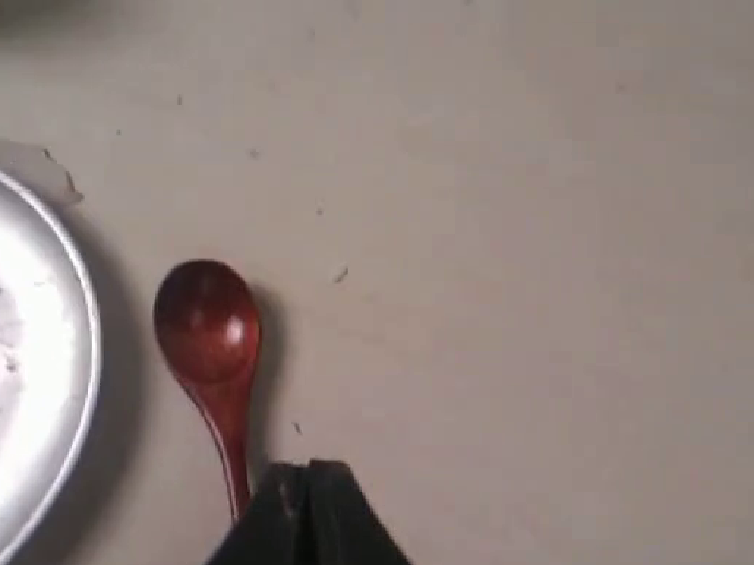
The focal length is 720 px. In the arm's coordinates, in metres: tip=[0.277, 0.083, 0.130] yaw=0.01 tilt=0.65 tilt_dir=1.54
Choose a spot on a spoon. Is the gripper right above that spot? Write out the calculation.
Spoon: at (205, 315)
Spot straight below the gripper: (289, 527)
Error right in the picture ≈ -0.033 m
Error up in the picture ≈ 0.076 m
Picture right, in the arm's axes = (cos(yaw), sin(yaw)) = (cos(0.01), sin(0.01)) = (1.000, 0.010)
Picture up, in the arm's axes = (-sin(yaw), cos(yaw)) = (-0.010, 1.000)
Move = error right × picture right + error up × picture up = -0.033 × (1.000, 0.010) + 0.076 × (-0.010, 1.000) = (-0.034, 0.076) m
New position = tip + move = (0.277, 0.083) + (-0.034, 0.076) = (0.243, 0.159) m
Length of the move = √((-0.034)² + 0.076²) = 0.083 m
Lined up (within 0.02 m)? 0.083 ≥ 0.02, so no
